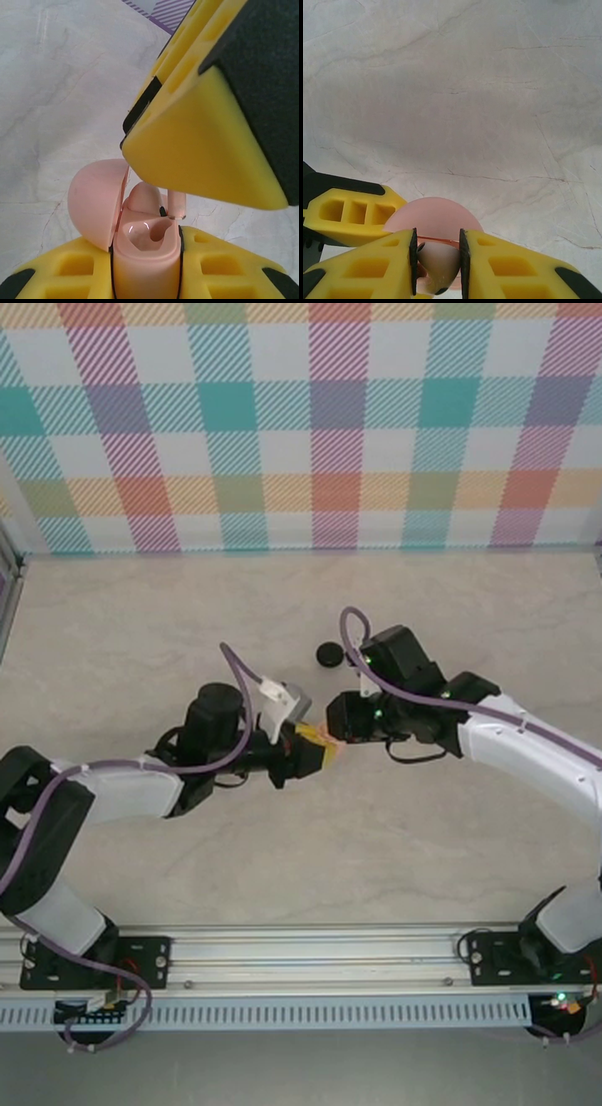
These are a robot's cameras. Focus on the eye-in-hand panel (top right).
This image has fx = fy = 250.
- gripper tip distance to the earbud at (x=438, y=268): 0.4 in
